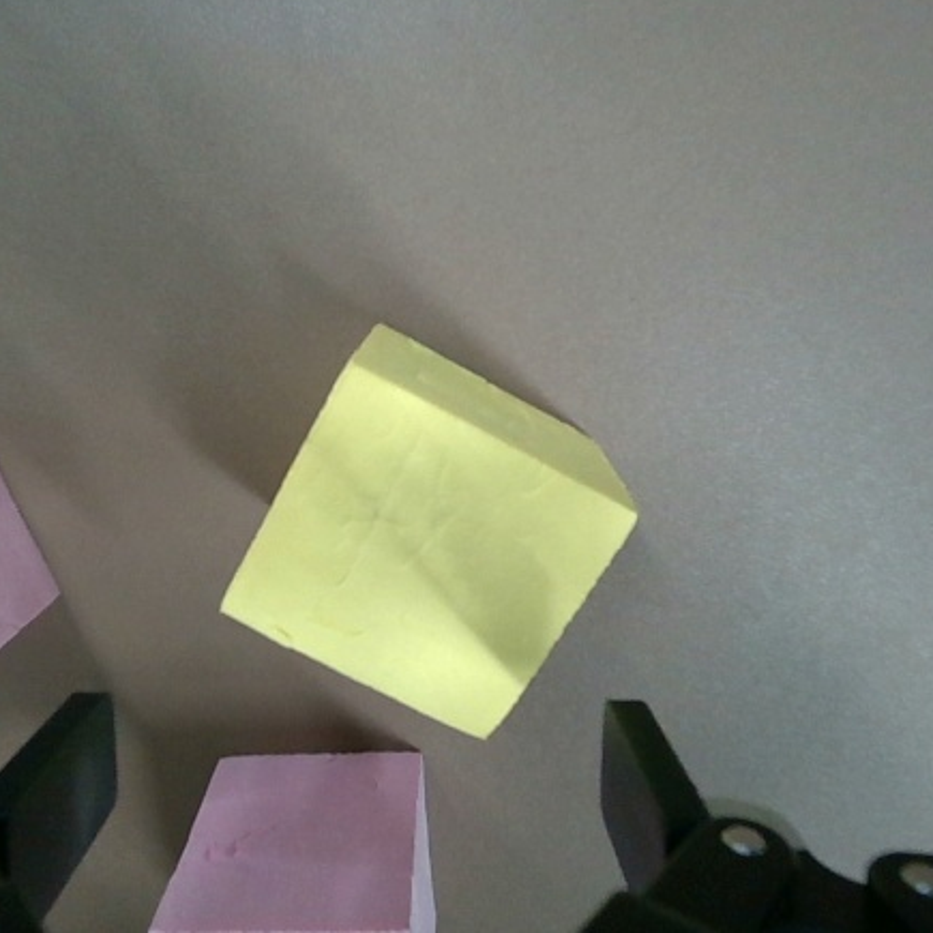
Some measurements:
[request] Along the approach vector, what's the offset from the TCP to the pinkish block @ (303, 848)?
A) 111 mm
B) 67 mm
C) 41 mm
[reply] C
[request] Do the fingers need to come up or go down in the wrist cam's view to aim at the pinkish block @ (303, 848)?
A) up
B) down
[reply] B
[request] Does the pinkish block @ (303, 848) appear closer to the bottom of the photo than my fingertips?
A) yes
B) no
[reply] A
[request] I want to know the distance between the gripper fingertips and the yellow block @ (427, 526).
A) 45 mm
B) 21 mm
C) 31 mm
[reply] A
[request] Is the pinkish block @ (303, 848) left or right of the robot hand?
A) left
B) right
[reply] A
